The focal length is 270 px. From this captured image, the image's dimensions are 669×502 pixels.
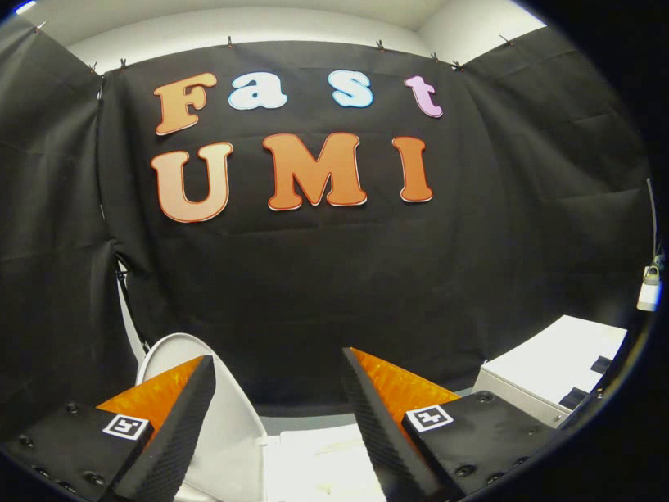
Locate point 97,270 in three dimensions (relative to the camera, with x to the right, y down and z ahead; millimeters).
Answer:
(-894, 91, 727)

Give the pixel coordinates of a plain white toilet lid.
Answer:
(228, 438)

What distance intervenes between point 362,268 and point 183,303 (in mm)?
811

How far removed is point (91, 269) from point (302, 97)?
123.6 cm

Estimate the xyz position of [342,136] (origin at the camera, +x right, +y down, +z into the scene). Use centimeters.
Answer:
(5.8, -56.5, 107.0)

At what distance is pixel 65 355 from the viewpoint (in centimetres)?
47.7

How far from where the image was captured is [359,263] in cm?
112.9

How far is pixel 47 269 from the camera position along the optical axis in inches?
18.95

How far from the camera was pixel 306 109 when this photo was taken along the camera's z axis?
3.379 feet

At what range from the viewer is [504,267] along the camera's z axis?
128.9 centimetres

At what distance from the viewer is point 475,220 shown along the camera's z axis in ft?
4.09

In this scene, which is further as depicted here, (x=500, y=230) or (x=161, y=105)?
(x=500, y=230)

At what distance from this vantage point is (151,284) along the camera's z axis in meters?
1.00

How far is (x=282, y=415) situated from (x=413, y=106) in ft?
6.74

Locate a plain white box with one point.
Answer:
[550, 371]

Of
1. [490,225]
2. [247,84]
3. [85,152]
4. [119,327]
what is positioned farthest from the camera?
[490,225]

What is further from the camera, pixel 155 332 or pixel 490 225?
pixel 490 225

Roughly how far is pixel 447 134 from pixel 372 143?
19.03 inches

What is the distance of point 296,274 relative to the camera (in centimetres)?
108.0
